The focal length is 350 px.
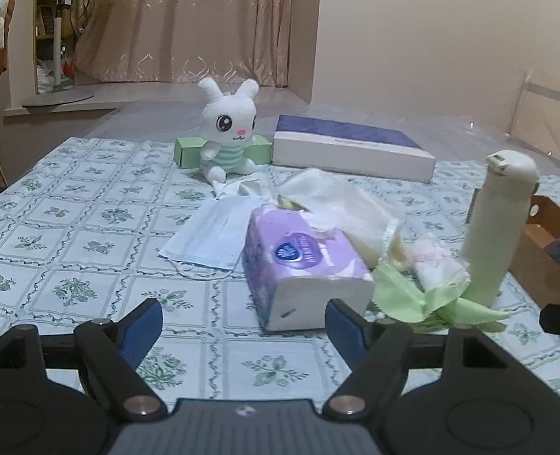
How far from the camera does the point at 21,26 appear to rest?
3.726ft

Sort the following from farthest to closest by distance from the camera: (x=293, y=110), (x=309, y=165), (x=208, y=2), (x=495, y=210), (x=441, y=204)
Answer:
(x=208, y=2)
(x=293, y=110)
(x=309, y=165)
(x=441, y=204)
(x=495, y=210)

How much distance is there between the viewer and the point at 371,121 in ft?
4.048

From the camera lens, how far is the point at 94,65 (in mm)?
1816

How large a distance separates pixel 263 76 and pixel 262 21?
1.132ft

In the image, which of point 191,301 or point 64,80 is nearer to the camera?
point 191,301

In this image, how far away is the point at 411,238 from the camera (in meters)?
0.496

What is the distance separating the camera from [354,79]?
1.410 m

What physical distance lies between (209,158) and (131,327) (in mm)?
502

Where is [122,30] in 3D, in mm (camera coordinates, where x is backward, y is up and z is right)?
(-1752, 1220, -942)

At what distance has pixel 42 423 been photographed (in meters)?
0.045

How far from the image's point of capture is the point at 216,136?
55.9cm

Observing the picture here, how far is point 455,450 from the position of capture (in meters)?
0.045

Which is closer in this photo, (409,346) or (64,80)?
(409,346)

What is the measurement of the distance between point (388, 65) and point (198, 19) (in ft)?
3.863

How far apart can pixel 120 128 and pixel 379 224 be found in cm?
75.5

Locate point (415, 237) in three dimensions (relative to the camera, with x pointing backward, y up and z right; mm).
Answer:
(-501, -16, 204)

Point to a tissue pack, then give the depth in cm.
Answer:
(301, 269), 28.9 cm

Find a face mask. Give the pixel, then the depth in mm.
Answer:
(208, 231), 446 mm
